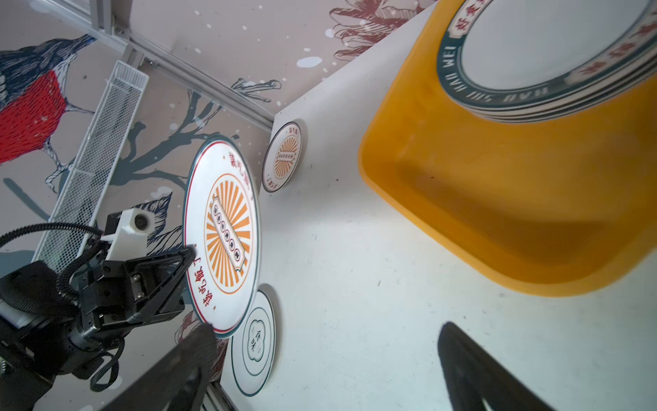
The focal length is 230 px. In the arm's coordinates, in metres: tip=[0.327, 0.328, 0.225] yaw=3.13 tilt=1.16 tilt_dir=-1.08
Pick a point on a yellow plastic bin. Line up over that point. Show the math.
Yellow plastic bin: pixel (498, 213)
Spot straight below the gripper: (487, 328)
Error right in the picture: about 0.039 m
Error up in the picture: about 0.097 m
Picture right, in the arm's axes = (cos(yaw), sin(yaw)) = (cos(3.13), sin(3.13)) = (-1.000, 0.012)
Picture up, in the arm's axes = (-sin(yaw), cos(yaw)) = (-0.012, -1.000)
Move = error right * picture right + error up * picture up = 0.039 * (-1.000, 0.012) + 0.097 * (-0.012, -1.000) = (-0.040, -0.097) m
New position = tip + move = (0.327, 0.328) + (-0.040, -0.097) = (0.287, 0.231) m
Distance to move = sqrt((-0.040)^2 + (-0.097)^2) = 0.105 m
Already lined up (within 0.02 m)? 0.105 >= 0.02, so no
